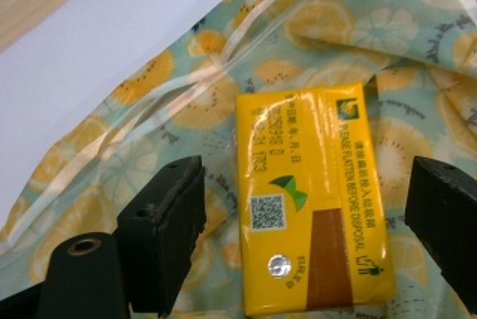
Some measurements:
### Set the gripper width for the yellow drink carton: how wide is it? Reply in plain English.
I'd estimate 3.9 cm.

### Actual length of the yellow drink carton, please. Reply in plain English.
It's about 6.3 cm long.

